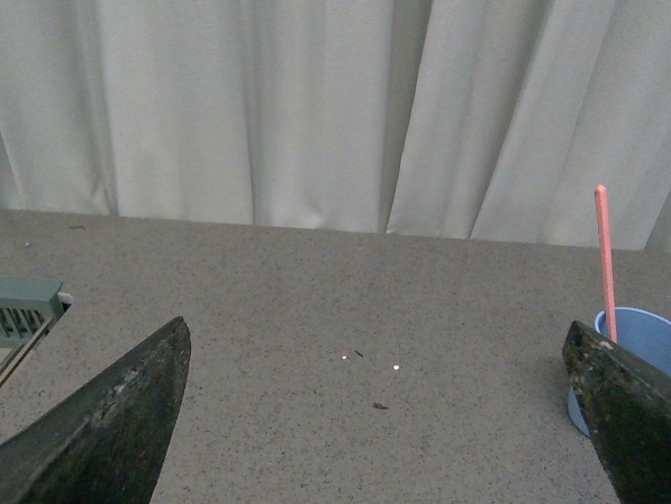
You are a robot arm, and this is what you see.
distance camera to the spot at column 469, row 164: 61 cm
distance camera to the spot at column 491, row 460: 37 cm
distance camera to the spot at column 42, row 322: 50 cm
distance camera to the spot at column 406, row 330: 50 cm
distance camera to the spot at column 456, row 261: 62 cm
